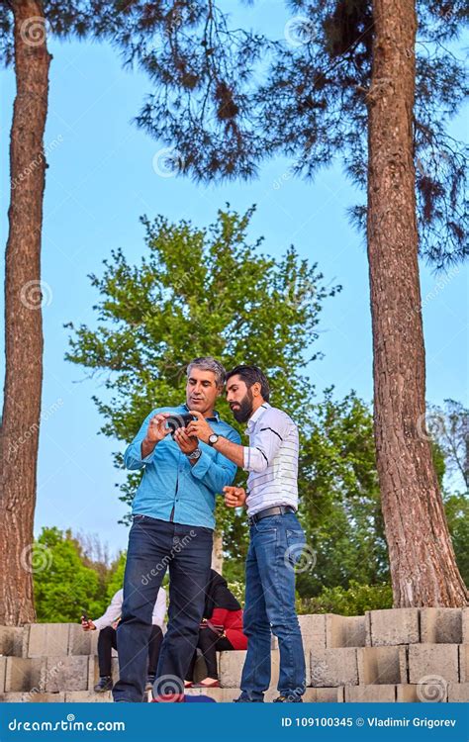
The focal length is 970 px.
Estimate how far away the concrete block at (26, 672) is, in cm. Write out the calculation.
Edge pixels: (5, 674), (43, 674)
Real size: about 26.6 cm
Size in the image = 43 - 5 = 38 px
Distance from the camera = focal length * real size / size in the image = 970 * 26.6 / 38 = 679.0 cm
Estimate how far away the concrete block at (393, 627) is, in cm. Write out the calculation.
Edge pixels: (369, 627), (418, 627)
Real size: about 30.0 cm
Size in the image = 418 - 369 = 49 px
Distance from the camera = focal length * real size / size in the image = 970 * 30.0 / 49 = 593.9 cm
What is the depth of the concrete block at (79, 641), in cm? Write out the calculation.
Edge pixels: (77, 623), (77, 656)
Real size: about 22.5 cm
Size in the image = 656 - 623 = 33 px
Distance from the camera = focal length * real size / size in the image = 970 * 22.5 / 33 = 661.4 cm
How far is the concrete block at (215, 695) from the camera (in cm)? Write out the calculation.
Edge pixels: (185, 692), (239, 692)
Real size: about 32.0 cm
Size in the image = 239 - 185 = 54 px
Distance from the camera = focal length * real size / size in the image = 970 * 32.0 / 54 = 574.8 cm
